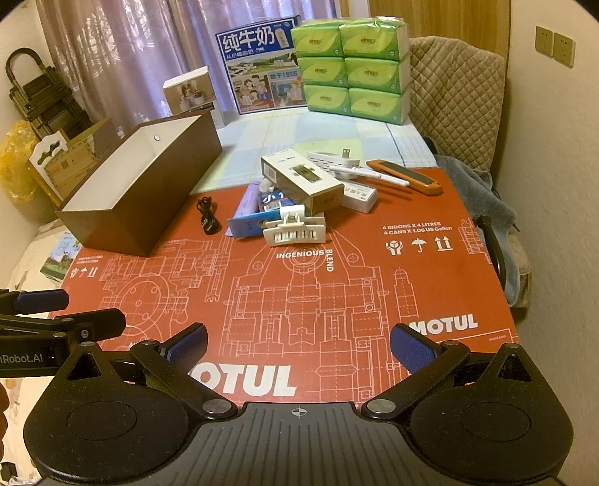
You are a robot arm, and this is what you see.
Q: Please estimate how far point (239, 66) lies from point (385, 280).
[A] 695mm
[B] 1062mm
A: A
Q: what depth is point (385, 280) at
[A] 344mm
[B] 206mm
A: A
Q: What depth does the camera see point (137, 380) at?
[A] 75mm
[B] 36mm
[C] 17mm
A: A
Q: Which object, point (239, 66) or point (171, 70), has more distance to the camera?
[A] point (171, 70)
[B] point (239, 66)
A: A
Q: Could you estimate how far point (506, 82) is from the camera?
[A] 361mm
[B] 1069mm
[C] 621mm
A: C
